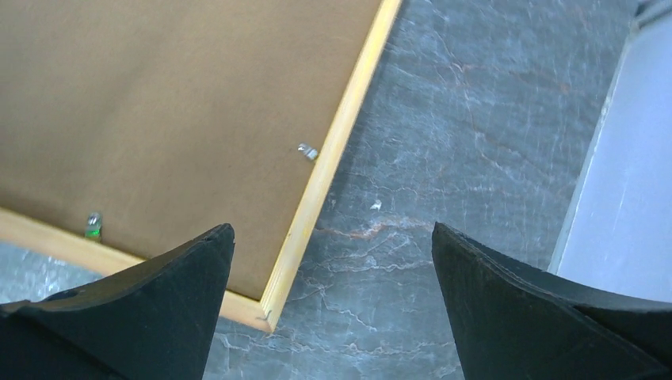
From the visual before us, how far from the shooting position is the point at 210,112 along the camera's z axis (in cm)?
27.1

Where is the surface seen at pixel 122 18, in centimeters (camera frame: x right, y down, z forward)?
(-16.3, -13.3, 26.1)

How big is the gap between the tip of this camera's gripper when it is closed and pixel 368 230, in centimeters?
14.6

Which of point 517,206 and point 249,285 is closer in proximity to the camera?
point 249,285

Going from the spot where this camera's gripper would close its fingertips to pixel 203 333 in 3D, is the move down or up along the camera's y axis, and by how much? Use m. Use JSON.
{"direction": "down", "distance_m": 0.031}

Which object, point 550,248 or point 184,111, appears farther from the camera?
point 550,248

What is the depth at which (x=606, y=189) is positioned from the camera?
1.171 ft

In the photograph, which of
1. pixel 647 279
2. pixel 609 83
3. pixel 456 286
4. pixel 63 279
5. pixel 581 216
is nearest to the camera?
pixel 456 286

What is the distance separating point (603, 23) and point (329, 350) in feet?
1.516

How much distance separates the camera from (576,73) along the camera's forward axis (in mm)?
370

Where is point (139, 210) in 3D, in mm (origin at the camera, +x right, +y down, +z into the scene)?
(-143, 14, 250)

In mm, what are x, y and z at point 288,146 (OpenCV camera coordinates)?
(-38, -38, 283)

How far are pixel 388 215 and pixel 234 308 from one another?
145 millimetres

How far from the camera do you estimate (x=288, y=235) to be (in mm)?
269

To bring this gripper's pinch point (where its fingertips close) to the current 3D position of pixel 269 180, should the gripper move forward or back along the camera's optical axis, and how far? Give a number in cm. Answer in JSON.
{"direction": "forward", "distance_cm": 12.7}

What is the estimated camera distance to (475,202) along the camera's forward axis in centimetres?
32.1

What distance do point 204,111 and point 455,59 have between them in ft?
0.784

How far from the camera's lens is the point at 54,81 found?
0.807ft

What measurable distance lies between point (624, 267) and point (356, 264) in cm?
24.9

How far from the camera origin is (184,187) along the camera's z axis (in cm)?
26.0

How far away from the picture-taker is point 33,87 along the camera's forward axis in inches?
9.55

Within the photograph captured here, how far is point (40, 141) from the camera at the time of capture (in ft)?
0.787

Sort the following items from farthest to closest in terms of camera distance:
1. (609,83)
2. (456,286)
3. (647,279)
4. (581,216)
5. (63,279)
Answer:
(609,83) > (581,216) > (647,279) > (63,279) > (456,286)

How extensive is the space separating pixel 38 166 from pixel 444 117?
0.328 metres

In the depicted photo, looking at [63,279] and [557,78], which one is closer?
[63,279]

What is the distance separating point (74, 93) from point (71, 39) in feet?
0.133

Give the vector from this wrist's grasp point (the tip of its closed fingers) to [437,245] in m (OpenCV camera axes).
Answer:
(0.044, 0.006, -0.007)
